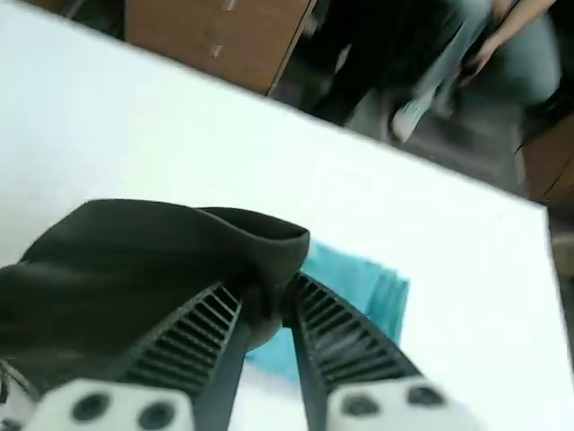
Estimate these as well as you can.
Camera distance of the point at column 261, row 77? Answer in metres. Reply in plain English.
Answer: It's 1.296 m away.
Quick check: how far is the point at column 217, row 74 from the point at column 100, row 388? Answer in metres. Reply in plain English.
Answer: ~1.350 m
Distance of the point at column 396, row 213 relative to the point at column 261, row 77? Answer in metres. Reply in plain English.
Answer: About 0.941 m.
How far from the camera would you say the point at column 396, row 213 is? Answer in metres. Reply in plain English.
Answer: Close to 0.498 m.
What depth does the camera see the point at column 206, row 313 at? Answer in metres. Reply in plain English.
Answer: Depth: 0.107 m.
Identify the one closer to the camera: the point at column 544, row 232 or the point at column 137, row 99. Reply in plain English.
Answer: The closer one is the point at column 137, row 99.
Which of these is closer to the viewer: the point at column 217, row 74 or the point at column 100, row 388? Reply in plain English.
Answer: The point at column 100, row 388 is in front.
